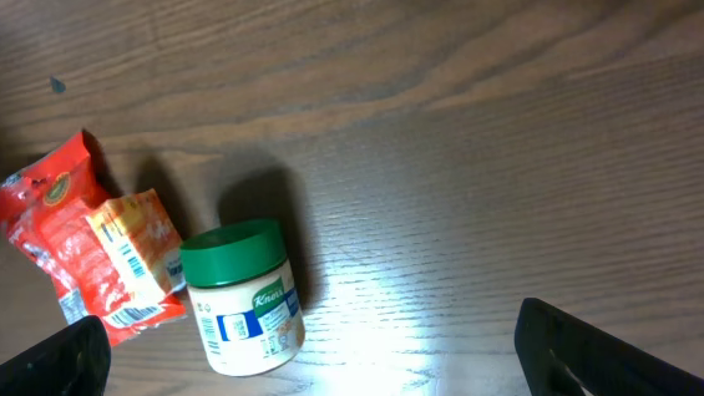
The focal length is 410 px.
<question>left or right of the jaws: the jar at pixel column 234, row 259</question>
<answer>left</answer>
<question>What's the approach-axis offset to the jar from the fingertips, in millimetres?</question>
<answer>123 mm</answer>
